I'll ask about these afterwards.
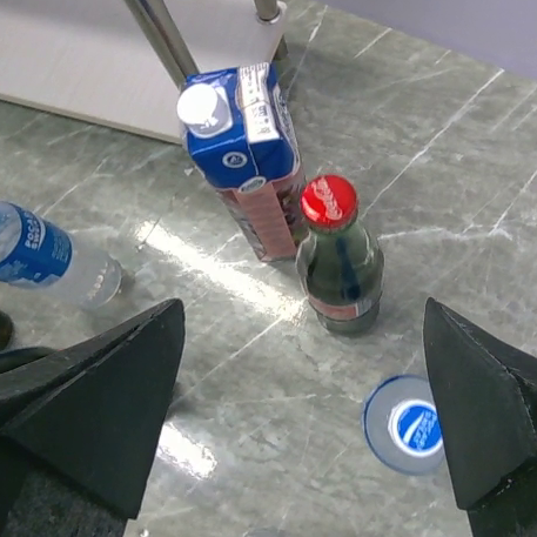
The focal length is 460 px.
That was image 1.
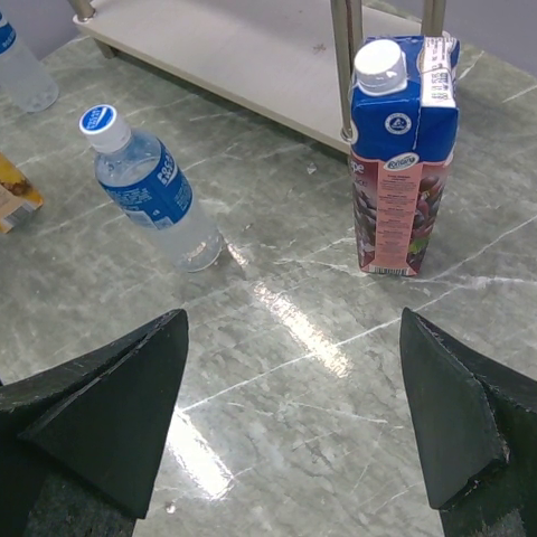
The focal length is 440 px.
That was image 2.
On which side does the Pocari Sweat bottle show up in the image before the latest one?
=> left
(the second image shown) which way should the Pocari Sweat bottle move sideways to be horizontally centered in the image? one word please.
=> right
